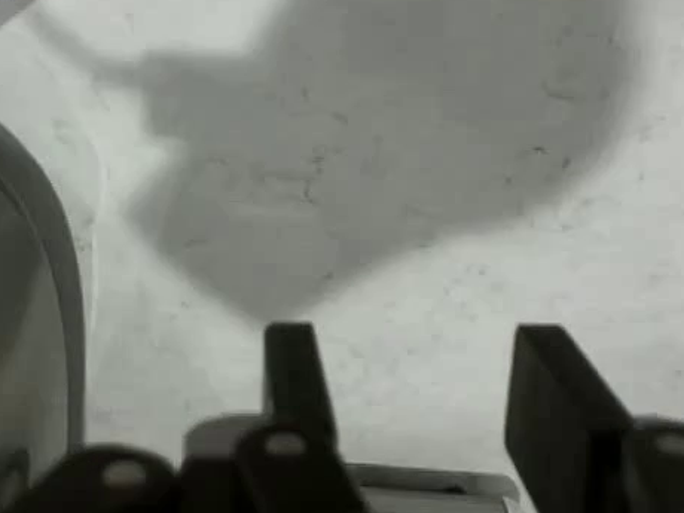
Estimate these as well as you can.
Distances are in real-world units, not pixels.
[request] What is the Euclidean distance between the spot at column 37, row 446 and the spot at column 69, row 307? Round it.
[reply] Approximately 9 cm.
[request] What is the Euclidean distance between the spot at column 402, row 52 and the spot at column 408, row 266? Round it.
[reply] Approximately 9 cm.
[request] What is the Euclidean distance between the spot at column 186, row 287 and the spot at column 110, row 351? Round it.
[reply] Approximately 5 cm.
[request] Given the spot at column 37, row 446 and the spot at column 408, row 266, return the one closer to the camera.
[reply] The spot at column 37, row 446.
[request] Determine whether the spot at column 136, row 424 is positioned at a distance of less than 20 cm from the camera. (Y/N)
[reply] N
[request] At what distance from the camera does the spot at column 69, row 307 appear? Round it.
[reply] Maybe 41 cm.
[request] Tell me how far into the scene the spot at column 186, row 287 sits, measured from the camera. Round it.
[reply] Around 42 cm.
